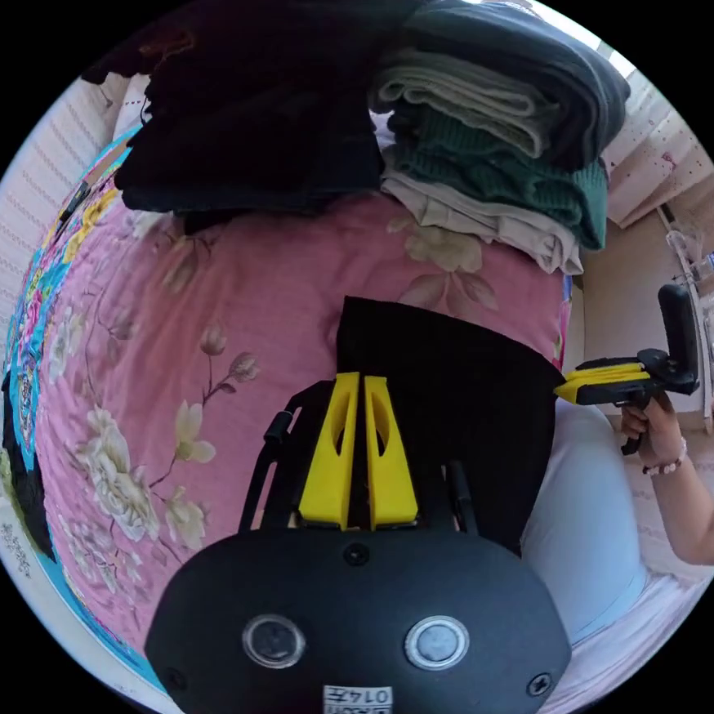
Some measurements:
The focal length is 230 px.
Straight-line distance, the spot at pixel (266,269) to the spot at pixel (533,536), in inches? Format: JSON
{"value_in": 17.3}
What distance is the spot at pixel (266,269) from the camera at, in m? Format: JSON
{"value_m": 0.206}
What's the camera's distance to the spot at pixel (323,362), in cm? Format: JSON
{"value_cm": 18.6}
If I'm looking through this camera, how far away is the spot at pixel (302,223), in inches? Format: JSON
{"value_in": 8.6}
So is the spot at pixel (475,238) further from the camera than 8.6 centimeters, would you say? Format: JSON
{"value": true}
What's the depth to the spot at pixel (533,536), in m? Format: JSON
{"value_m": 0.180}
